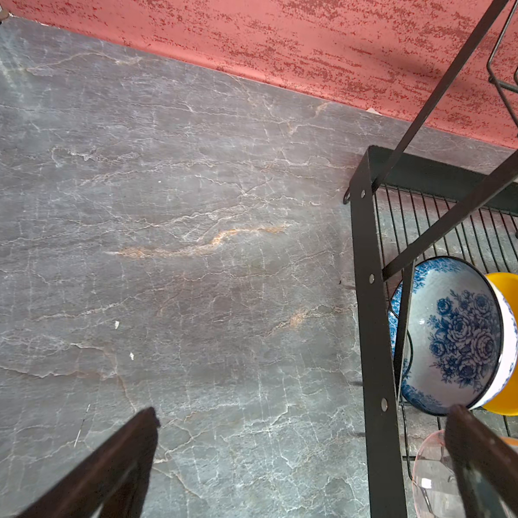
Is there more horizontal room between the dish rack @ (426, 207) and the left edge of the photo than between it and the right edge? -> yes
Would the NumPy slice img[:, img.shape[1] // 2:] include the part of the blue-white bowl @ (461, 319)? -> yes
